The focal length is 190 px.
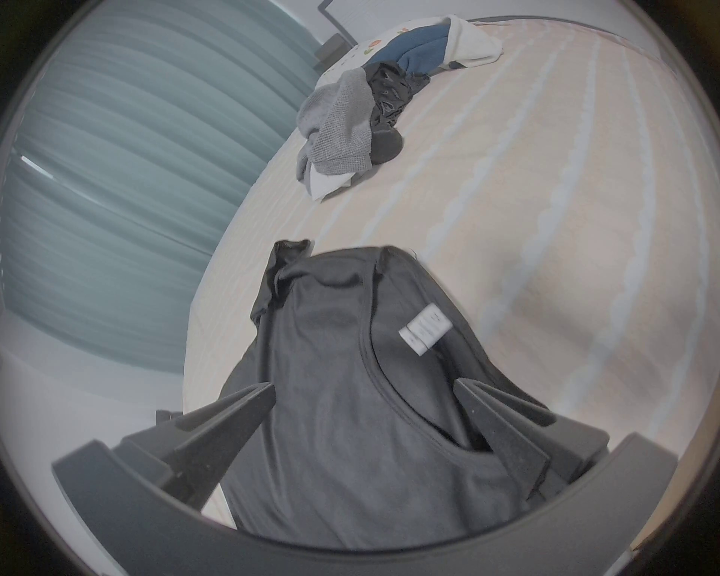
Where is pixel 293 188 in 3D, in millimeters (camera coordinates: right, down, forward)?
(-157, -239, 420)

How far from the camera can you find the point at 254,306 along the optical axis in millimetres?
271

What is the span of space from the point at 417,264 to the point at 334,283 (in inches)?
3.41

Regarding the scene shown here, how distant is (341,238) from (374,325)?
12.5cm

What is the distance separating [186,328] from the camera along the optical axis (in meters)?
1.41

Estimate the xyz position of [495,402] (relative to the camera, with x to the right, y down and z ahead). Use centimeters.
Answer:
(5.4, 4.5, 6.1)

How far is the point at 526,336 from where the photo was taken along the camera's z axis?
0.10 metres

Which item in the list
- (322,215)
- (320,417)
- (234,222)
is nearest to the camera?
(320,417)

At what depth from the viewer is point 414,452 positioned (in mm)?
111

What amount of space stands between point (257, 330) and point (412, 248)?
251mm

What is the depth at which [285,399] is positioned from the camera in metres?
0.20

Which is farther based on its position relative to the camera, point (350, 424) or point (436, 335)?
point (350, 424)

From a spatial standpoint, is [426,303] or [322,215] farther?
[322,215]

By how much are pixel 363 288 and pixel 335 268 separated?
34 millimetres

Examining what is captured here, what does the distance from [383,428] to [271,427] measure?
0.539ft

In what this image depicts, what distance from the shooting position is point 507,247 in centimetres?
12.2

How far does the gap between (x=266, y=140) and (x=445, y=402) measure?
1.53 metres

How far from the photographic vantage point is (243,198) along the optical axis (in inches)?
45.21

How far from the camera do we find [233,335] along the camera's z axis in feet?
1.22

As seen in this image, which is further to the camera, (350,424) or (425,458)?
(350,424)

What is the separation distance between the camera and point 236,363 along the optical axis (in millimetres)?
325

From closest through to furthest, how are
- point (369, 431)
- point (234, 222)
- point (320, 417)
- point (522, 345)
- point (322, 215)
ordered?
point (522, 345)
point (369, 431)
point (320, 417)
point (322, 215)
point (234, 222)

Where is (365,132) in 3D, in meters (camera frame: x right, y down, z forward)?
(0.008, -0.199, 0.207)
